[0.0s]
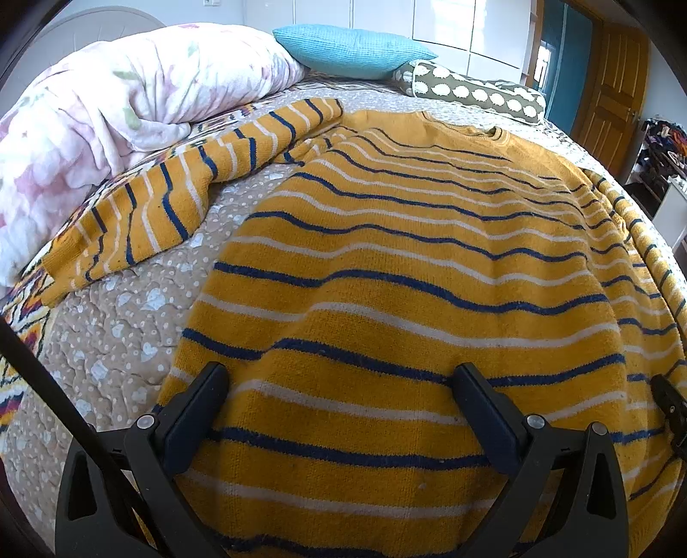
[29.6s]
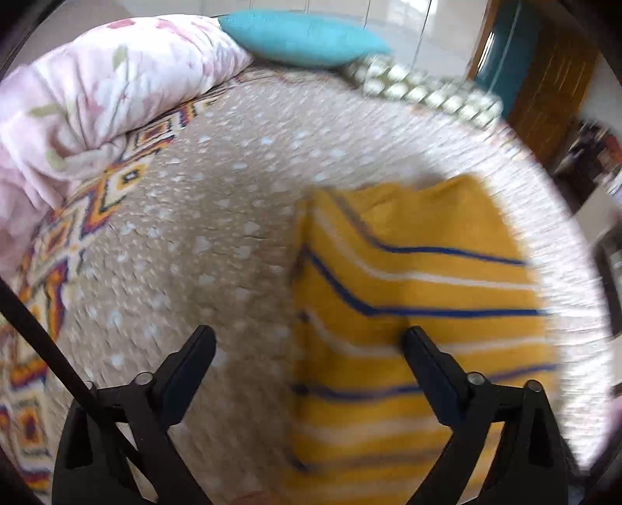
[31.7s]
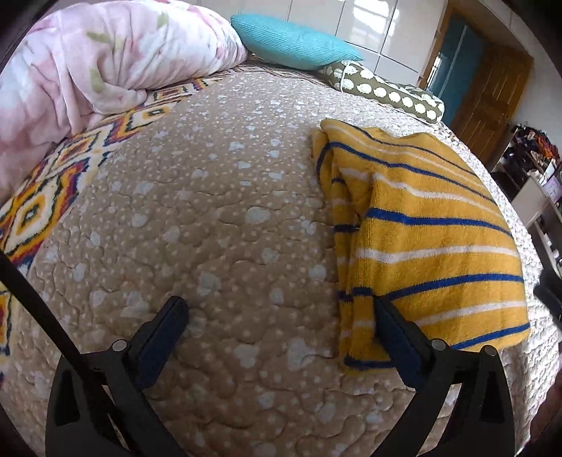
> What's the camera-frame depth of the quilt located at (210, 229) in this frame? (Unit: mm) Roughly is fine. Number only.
137
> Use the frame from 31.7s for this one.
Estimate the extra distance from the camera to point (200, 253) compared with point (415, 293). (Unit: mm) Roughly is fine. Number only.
32
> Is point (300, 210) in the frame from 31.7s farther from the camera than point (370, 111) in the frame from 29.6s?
No
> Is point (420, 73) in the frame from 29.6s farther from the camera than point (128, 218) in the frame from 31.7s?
Yes
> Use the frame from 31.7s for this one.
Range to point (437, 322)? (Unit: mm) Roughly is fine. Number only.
82
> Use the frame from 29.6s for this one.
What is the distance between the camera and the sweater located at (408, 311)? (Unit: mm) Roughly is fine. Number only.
110
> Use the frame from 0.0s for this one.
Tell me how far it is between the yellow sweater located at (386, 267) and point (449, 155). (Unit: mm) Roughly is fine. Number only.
190
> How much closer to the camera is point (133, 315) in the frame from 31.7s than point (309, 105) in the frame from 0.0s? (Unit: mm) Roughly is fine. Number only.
136
